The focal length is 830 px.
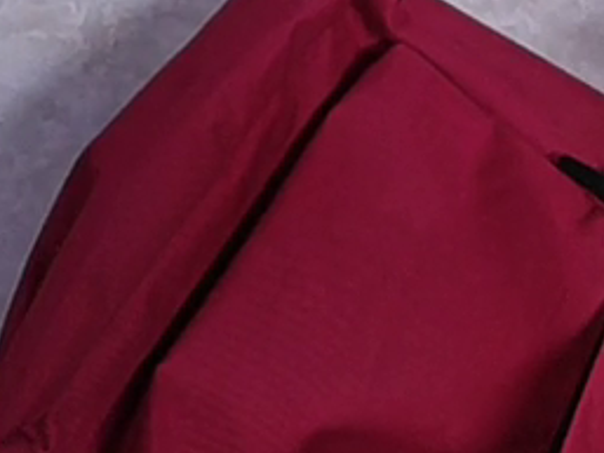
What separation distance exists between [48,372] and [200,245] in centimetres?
7.5

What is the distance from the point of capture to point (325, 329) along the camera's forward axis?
0.31m

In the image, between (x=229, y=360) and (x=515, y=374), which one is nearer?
(x=229, y=360)

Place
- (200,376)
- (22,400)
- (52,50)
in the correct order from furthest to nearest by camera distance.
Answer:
(52,50)
(200,376)
(22,400)

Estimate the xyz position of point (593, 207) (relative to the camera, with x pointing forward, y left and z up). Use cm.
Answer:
(37.5, -13.6, 0.6)

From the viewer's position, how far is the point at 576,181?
37.7 centimetres

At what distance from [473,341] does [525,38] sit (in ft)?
0.70

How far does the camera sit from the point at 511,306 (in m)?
0.34

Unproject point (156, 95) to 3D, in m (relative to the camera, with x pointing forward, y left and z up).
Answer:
(0.304, 0.054, 0.049)

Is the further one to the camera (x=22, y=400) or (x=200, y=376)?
(x=200, y=376)

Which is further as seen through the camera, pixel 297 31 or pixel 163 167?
pixel 297 31

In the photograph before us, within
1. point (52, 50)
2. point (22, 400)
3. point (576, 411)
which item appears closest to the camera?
point (22, 400)

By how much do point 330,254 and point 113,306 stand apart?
0.304 feet

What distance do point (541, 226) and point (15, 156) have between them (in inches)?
9.13

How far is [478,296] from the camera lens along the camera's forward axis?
34.0cm

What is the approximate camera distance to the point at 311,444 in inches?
11.41

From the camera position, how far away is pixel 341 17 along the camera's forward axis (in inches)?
14.05

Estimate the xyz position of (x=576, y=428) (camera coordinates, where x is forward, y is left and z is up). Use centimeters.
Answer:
(31.7, -11.0, -8.3)

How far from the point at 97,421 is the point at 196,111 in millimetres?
116

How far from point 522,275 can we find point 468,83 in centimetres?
9.3

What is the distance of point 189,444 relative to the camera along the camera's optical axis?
269 millimetres

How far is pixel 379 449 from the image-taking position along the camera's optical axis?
0.29 metres

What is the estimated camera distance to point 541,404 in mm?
326
